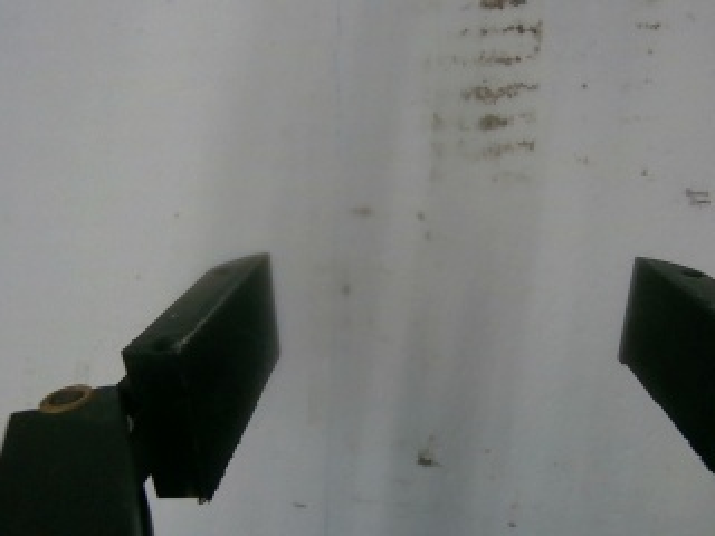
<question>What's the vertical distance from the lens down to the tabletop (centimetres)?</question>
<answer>19.1 centimetres</answer>
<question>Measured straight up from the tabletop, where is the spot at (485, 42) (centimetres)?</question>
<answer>0.0 centimetres</answer>
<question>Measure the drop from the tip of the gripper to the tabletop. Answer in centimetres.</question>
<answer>7.8 centimetres</answer>
